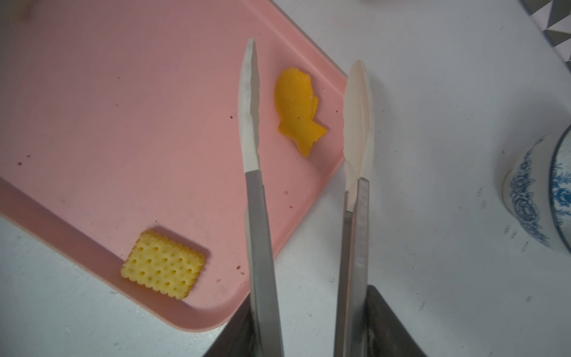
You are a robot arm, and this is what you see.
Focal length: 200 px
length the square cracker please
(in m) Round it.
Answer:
0.05 m.
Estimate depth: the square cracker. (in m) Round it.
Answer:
About 0.14 m from the camera.
